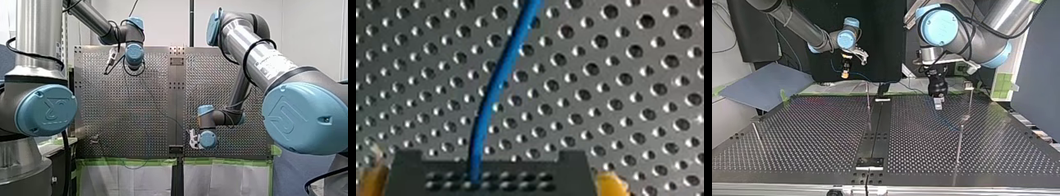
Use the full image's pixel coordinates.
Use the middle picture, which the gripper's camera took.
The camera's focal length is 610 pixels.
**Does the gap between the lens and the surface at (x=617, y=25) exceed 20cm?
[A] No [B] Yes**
B

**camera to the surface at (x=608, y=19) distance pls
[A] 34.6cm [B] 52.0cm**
A

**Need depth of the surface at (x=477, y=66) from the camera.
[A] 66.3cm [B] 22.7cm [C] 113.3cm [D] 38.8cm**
D

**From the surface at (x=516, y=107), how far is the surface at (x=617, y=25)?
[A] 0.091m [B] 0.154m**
A

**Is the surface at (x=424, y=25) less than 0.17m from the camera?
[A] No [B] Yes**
A

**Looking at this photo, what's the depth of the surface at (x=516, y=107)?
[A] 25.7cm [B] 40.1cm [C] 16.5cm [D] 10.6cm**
B

